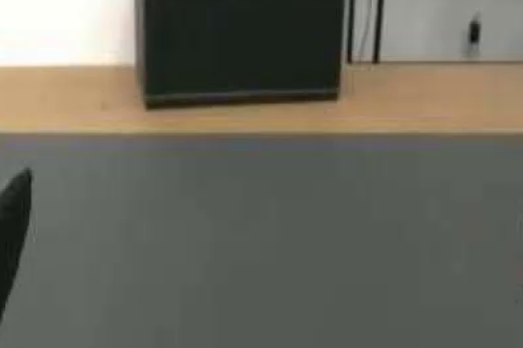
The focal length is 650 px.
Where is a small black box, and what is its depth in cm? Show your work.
Location: (226, 35)
Edges: (137, 34), (340, 34)
Size in the image = 340 - 137 = 203 px
Actual size ~ 19.7 cm
Depth = focal length * actual size / size in the image = 650 * 19.7 / 203 = 63.1 cm
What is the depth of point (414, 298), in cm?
36.3
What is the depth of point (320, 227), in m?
0.424
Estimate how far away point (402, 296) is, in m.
0.363
